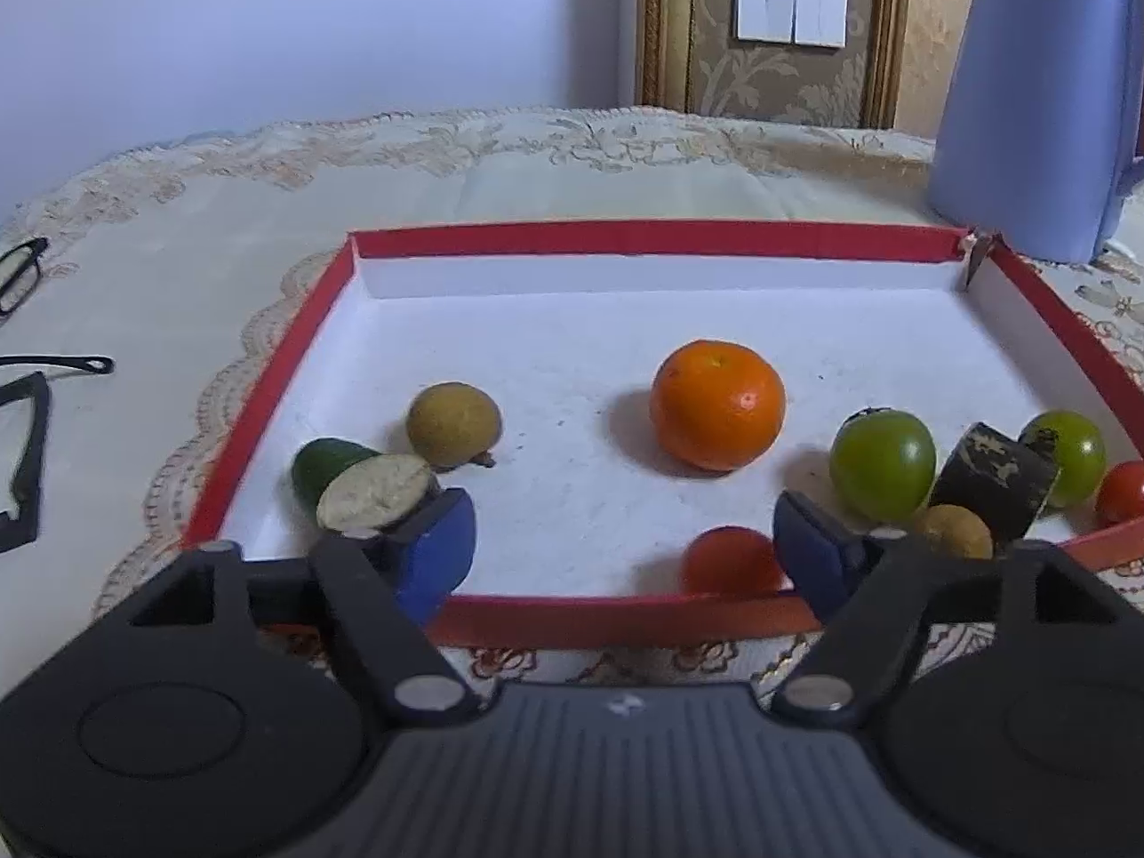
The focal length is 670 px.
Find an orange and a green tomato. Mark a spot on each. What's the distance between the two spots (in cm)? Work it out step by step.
Orange: at (715, 404), depth ≈ 19.4 cm
Green tomato: at (883, 453), depth ≈ 18.3 cm
Offset across the image ≈ 5.1 cm
Depth offset = 19.4 - 18.3 = 1.1 cm
Total distance = sqrt(offset across the image^2 + depth offset^2) = sqrt(5.1^2 + 1.1^2) = 5.2 cm
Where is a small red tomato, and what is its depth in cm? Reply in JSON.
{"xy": [1130, 493], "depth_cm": 17.3}
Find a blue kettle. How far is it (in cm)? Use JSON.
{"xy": [1036, 139], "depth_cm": 35.1}
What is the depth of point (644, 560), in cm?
18.1
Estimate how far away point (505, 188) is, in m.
0.42
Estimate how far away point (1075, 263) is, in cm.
38.1
